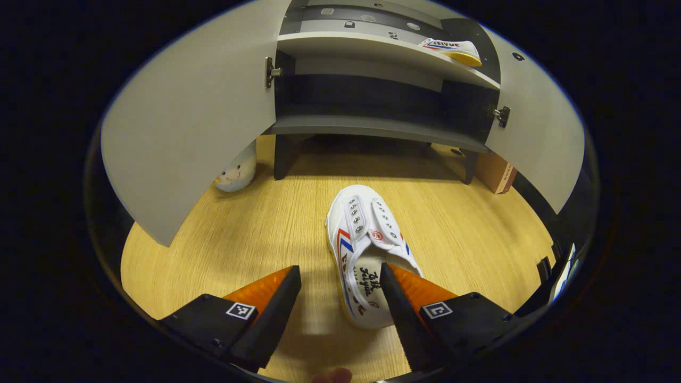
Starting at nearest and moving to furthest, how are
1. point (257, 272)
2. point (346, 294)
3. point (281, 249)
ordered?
point (346, 294)
point (257, 272)
point (281, 249)

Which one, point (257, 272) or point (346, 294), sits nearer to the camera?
point (346, 294)

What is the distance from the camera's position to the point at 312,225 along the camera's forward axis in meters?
0.261

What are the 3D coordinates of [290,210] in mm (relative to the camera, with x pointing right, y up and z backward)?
(-85, -30, -283)

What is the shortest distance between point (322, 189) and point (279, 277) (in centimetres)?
23.0

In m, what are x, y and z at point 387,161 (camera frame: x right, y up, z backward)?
(0.127, 0.101, -0.432)

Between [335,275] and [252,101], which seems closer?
[252,101]

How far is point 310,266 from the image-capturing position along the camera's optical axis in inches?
8.16

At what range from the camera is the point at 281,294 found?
96 millimetres

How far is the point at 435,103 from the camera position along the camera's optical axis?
0.427m

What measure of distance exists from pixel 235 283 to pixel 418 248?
0.901 ft

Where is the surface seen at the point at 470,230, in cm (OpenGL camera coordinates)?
(26.1, -8.0, -25.9)

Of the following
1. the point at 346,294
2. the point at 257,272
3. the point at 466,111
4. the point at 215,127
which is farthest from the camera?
the point at 466,111

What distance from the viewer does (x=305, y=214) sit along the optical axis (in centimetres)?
27.8

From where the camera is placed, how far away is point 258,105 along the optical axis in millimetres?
172

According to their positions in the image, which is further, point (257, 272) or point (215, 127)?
point (257, 272)

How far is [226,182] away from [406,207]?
0.348 m

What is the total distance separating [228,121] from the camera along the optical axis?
125 mm

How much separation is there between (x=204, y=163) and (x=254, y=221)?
174 millimetres

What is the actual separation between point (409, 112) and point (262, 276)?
22.27 inches

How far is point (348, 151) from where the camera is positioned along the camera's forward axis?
45.7 cm

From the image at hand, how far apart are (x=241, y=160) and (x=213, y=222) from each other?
0.139 metres

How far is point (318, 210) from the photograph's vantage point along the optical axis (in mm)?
286
